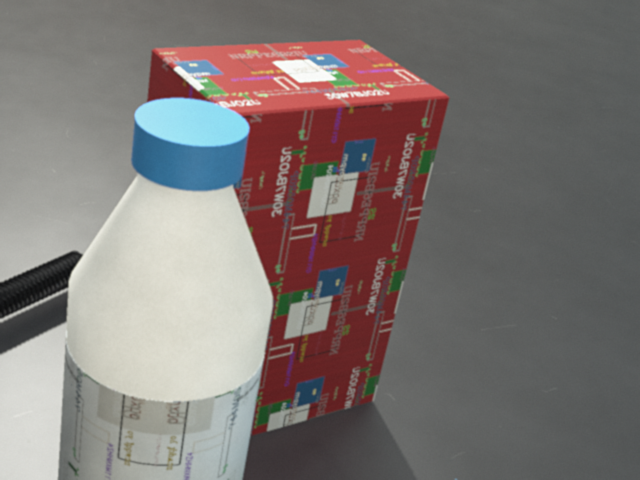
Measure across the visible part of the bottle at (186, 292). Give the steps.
Real span: about 5.7 cm
Edge pixels: (69, 286), (272, 298)
Apparent span = sqrt((272 - 69)^2 + (298 - 286)^2) = 203 px
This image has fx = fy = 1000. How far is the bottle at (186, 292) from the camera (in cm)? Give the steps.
Distance = focal length * real span / apparent span = 1000 * 5.7 / 203 = 28.1 cm
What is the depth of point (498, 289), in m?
0.568
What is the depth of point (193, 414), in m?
0.278
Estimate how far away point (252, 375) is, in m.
0.290
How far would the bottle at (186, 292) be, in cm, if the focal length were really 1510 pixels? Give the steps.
Distance = focal length * real span / apparent span = 1510 * 5.7 / 203 = 42.4 cm
